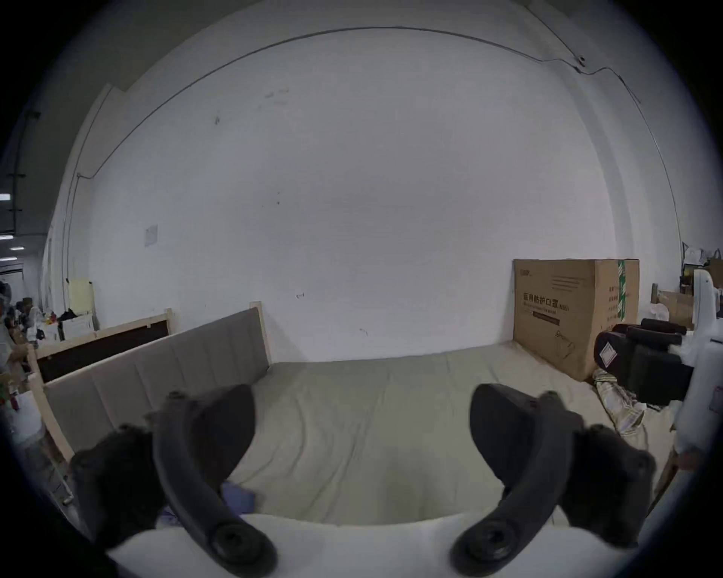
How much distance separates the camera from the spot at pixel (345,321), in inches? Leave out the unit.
45.5
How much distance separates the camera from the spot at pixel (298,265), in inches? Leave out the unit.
44.8
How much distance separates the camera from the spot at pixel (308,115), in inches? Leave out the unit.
40.8
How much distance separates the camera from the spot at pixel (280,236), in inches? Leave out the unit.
44.4
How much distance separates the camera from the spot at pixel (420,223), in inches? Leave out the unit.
42.6
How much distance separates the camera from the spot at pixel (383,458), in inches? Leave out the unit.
17.9
